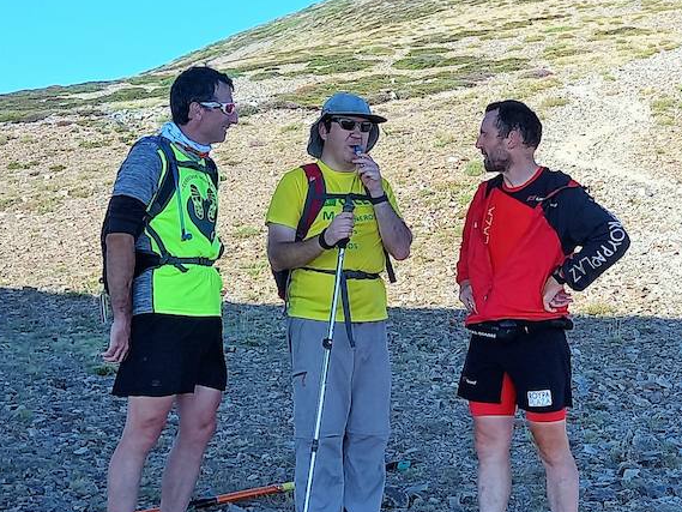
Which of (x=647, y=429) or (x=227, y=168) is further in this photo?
(x=227, y=168)

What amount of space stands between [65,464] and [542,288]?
17.3 ft

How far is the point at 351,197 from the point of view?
6.12m

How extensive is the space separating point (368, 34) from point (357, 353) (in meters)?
62.6

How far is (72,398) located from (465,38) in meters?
44.5

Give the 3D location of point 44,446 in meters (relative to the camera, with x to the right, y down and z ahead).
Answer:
(-2.66, 1.75, 9.80)

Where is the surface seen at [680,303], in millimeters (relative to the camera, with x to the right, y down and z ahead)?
(5157, 740, 14718)

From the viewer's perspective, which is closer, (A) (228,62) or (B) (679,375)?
(B) (679,375)

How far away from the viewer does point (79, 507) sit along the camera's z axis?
8084mm

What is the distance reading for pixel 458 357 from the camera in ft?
42.1

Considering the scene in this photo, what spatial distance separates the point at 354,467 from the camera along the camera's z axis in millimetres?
6444

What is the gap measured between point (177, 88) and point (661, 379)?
7.60 m

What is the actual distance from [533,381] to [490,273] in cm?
70

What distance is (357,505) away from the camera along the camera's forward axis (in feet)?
21.3

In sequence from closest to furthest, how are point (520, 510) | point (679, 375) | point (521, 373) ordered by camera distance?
point (521, 373)
point (520, 510)
point (679, 375)

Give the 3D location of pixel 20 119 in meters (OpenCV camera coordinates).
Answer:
(-11.51, -5.03, 39.10)

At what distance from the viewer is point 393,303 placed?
1640 cm

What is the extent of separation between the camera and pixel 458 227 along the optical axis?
20312 millimetres

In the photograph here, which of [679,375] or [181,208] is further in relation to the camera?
[679,375]

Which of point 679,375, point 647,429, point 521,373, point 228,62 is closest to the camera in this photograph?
point 521,373

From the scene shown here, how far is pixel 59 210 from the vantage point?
83.1 feet

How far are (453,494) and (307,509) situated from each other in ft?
7.13

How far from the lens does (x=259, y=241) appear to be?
20.8 m
